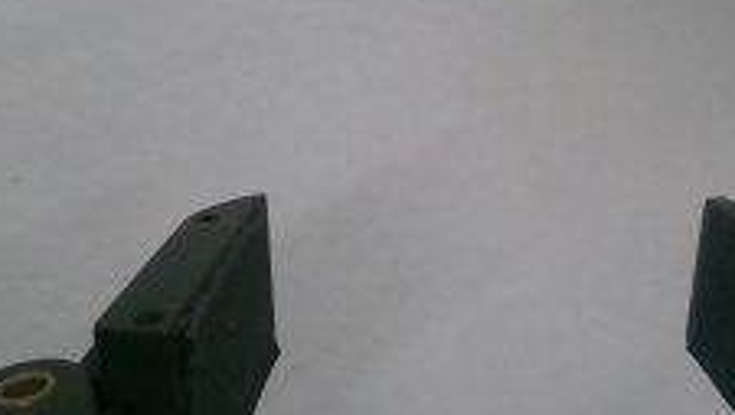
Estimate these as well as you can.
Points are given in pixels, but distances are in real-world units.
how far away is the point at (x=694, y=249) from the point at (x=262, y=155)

around 12.4 centimetres

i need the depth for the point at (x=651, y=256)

around 19.2 centimetres

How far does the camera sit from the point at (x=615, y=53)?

around 22.4 centimetres

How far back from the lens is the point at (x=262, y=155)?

around 17.1 centimetres

